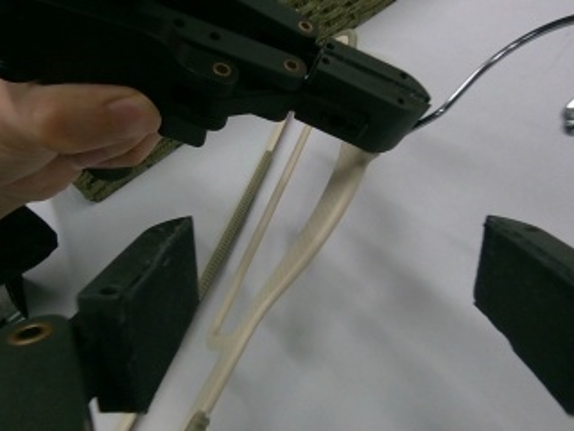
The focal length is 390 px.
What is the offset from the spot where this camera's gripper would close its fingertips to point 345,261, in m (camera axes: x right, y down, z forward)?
(0.017, 0.018, 0.092)

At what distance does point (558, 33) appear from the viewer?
0.27 m

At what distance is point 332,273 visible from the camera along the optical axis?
0.662 ft

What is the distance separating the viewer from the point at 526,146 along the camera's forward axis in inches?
8.43

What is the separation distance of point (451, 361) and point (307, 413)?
0.204ft

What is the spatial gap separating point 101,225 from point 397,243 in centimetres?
22.1

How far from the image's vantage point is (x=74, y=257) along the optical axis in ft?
0.93

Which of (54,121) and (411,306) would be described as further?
(411,306)

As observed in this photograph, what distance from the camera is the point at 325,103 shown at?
122mm

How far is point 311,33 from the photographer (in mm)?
126

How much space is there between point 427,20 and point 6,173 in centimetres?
34.5

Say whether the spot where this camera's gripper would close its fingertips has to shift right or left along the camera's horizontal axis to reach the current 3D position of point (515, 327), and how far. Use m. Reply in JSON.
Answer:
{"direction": "right", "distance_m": 0.037}

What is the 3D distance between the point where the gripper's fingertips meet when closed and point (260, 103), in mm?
46

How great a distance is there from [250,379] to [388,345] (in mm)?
65

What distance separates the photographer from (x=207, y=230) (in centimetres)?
25.6

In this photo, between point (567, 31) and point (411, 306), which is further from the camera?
point (567, 31)

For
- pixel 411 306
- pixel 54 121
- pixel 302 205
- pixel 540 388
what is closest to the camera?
pixel 54 121

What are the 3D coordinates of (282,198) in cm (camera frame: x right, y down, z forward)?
(-0.3, -1.1, 25.3)

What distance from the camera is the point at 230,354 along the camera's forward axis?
0.623 ft

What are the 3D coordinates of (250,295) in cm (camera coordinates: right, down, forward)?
(-2.0, 4.3, 21.0)

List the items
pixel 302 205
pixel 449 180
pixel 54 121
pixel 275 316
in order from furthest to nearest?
pixel 302 205
pixel 449 180
pixel 275 316
pixel 54 121

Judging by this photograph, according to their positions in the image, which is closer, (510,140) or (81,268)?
(510,140)

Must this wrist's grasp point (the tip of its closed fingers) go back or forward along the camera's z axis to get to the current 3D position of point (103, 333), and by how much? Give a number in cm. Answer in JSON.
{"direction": "back", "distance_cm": 4.7}

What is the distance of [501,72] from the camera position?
26.4cm

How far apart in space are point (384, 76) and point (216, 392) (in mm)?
151

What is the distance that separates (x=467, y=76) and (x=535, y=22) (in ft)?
0.26

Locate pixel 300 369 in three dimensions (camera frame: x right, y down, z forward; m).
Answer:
(0.006, 0.068, 0.173)
